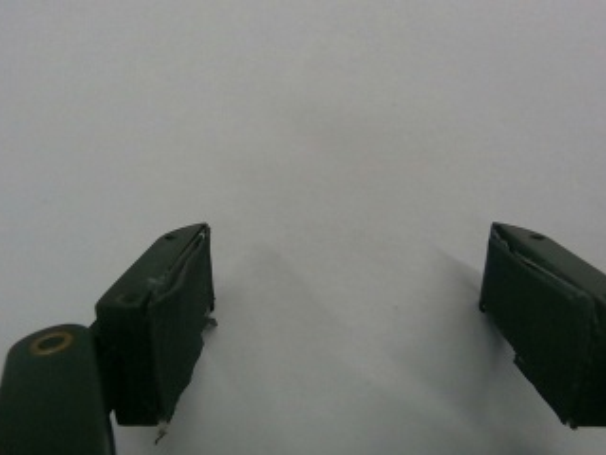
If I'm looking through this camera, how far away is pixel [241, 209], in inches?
Its depth is about 4.8 inches.
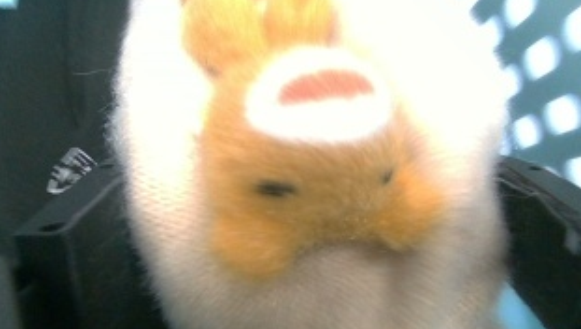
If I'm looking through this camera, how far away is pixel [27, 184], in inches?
Its depth is about 4.7 inches.
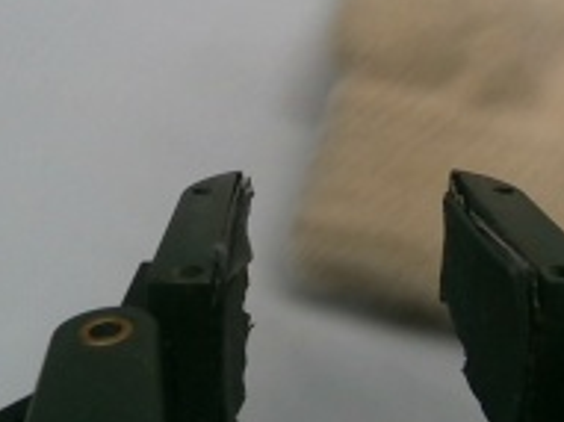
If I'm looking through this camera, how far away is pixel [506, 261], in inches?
Its depth is about 3.0 inches.
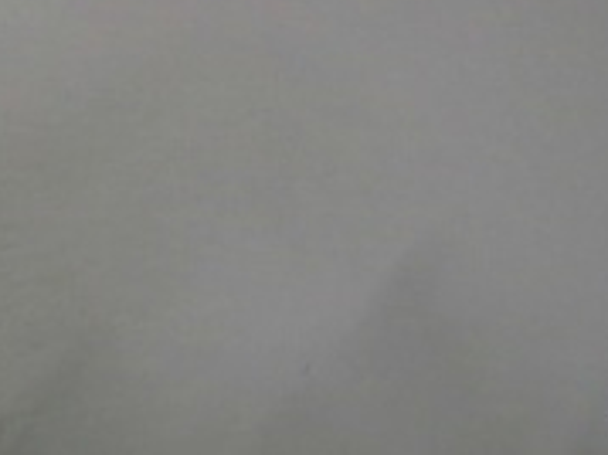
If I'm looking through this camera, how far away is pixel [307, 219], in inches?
Its depth is about 6.0 inches.
